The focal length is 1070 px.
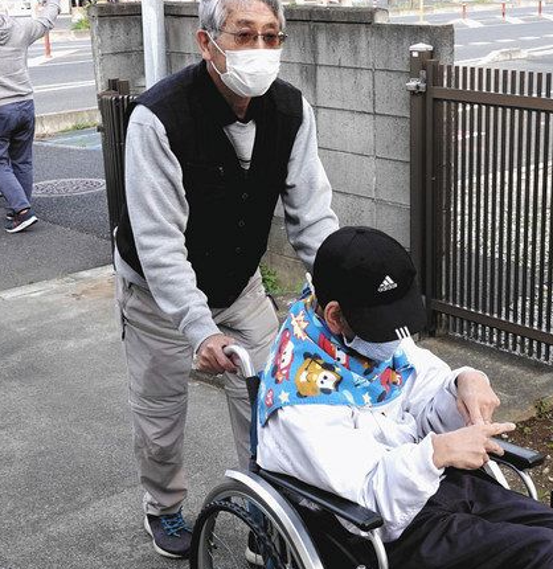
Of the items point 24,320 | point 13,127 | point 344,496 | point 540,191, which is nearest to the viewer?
point 344,496

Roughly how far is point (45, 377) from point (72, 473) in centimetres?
114

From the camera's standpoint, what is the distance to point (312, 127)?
3.41 m

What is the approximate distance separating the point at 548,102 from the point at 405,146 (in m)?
0.99

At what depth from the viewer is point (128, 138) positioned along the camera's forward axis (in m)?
3.18

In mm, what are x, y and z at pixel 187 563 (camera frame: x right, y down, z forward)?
(-313, 978, 3724)

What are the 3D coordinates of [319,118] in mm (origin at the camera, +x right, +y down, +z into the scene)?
(243, -941, 6127)

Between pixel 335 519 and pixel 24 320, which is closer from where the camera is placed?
pixel 335 519

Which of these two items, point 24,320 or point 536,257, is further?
point 24,320

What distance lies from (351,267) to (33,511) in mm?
2197

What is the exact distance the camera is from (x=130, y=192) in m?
3.18

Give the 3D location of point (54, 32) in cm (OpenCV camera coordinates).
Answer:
(-661, -751, 3195)

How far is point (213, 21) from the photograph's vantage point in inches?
120

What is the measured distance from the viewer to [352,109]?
5.90 meters

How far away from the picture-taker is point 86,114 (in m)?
13.5

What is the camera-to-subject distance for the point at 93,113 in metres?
13.7

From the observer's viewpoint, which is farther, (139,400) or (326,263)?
(139,400)

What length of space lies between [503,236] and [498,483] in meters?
2.59

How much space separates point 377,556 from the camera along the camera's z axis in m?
2.37

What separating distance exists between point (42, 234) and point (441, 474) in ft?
21.0

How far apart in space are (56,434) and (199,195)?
6.61 feet

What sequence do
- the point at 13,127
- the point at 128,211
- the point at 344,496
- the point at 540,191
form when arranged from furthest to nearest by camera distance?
the point at 13,127
the point at 540,191
the point at 128,211
the point at 344,496

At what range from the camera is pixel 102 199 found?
9.44 m
